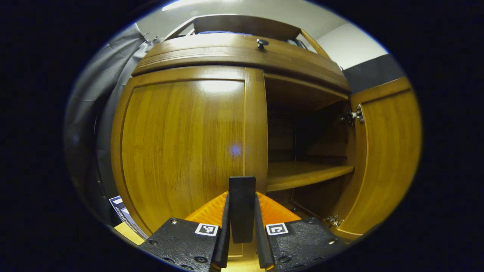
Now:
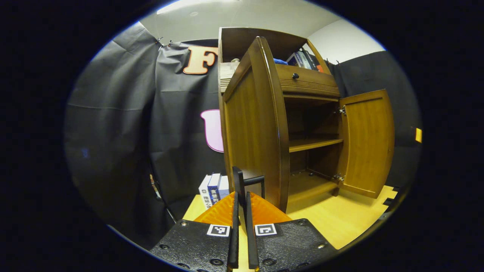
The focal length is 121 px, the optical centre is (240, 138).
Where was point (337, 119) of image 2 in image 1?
[346, 132]
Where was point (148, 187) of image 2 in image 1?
[93, 185]
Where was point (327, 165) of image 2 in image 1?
[320, 204]
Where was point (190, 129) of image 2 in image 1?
hidden
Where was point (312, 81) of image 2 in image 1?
[301, 56]
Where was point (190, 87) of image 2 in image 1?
hidden
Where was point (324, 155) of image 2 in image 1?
[317, 188]
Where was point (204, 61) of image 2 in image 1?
hidden
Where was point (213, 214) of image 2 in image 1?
on the gripper
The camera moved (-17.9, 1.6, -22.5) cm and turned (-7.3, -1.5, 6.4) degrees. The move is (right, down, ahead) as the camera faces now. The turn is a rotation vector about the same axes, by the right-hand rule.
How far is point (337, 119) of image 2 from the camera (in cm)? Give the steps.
Match in image 1: (346, 132)
Lens distortion: too large to triangulate
Depth: about 45.1 cm
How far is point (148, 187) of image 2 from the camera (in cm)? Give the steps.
Match in image 1: (93, 185)
Lens distortion: too large to triangulate
Depth: about 41.6 cm
